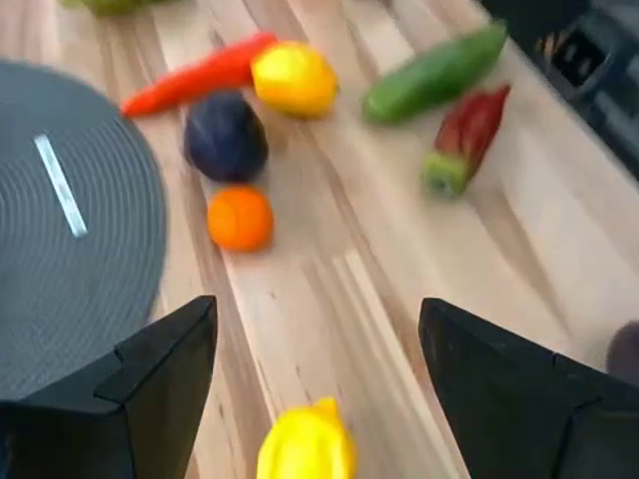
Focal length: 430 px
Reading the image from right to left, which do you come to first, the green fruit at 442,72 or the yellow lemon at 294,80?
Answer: The green fruit.
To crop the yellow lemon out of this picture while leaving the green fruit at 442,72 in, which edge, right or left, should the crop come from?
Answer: Left.
